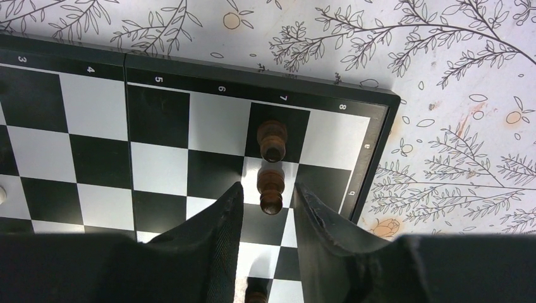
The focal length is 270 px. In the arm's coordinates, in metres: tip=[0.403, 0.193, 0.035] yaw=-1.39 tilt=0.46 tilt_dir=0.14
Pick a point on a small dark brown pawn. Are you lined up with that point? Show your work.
Small dark brown pawn: pixel (271, 183)
Going straight down, the gripper lands at: (269, 188)
Gap right in the image: about 0.001 m
Gap up in the image: about 0.002 m
Image right, in the arm's axes = (cos(yaw), sin(yaw)) = (cos(-1.39), sin(-1.39)) = (0.180, -0.984)
Image up, in the arm's axes = (-sin(yaw), cos(yaw)) = (0.984, 0.180)
Move = gap right * image right + gap up * image up = 0.001 * (0.180, -0.984) + 0.002 * (0.984, 0.180) = (0.002, -0.001) m
New position = tip + move = (0.403, 0.193) + (0.002, -0.001) = (0.405, 0.192) m
Distance to move = sqrt(0.002^2 + (-0.001)^2) = 0.002 m
Lined up (within 0.02 m)? 0.002 < 0.02, so yes
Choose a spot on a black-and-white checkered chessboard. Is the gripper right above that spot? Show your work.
Black-and-white checkered chessboard: pixel (158, 120)
Going straight down, the gripper lands at: (269, 188)
Gap right in the image: about -0.058 m
Gap up in the image: about 0.035 m
Image right, in the arm's axes = (cos(yaw), sin(yaw)) = (cos(-1.39), sin(-1.39)) = (0.180, -0.984)
Image up, in the arm's axes = (-sin(yaw), cos(yaw)) = (0.984, 0.180)
Move = gap right * image right + gap up * image up = -0.058 * (0.180, -0.984) + 0.035 * (0.984, 0.180) = (0.024, 0.063) m
New position = tip + move = (0.403, 0.193) + (0.024, 0.063) = (0.427, 0.256) m
Distance to move = sqrt(0.024^2 + 0.063^2) = 0.067 m
Lined up (within 0.02 m)? 0.067 >= 0.02, so no
